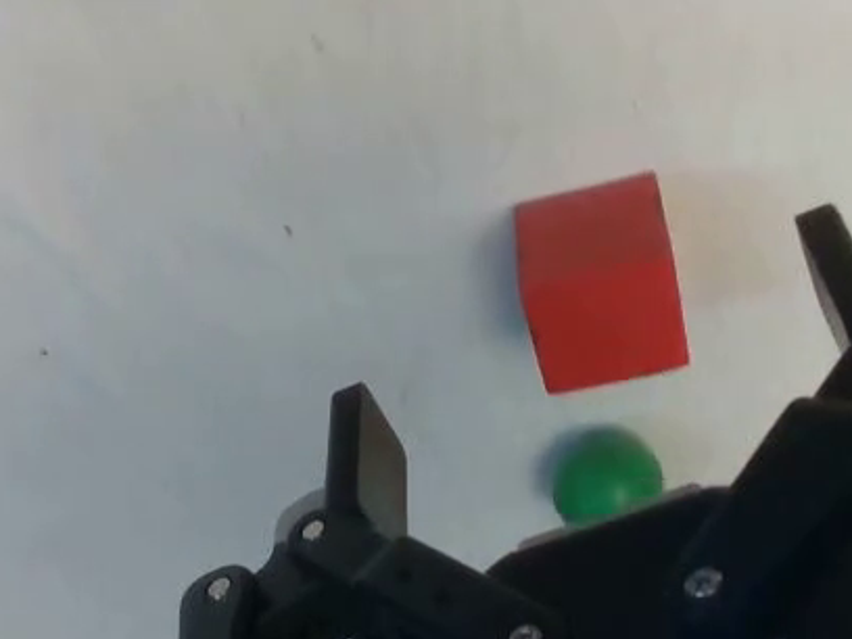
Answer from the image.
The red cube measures 49 mm across.
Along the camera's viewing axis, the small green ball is 487 mm out.
